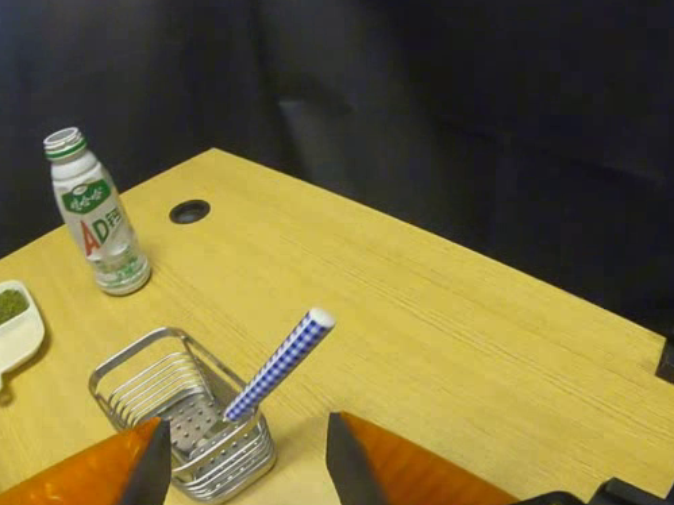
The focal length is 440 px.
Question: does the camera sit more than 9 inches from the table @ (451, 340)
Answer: Yes.

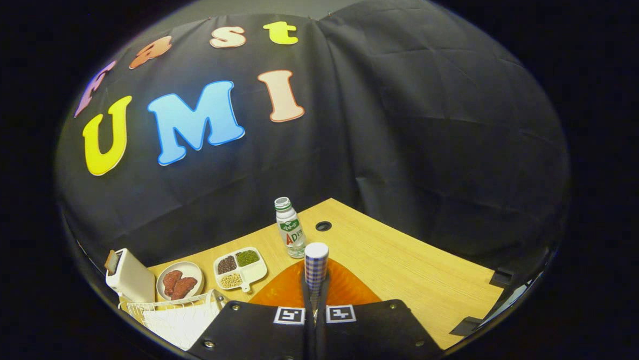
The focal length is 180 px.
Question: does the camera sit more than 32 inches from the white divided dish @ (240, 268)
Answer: No.

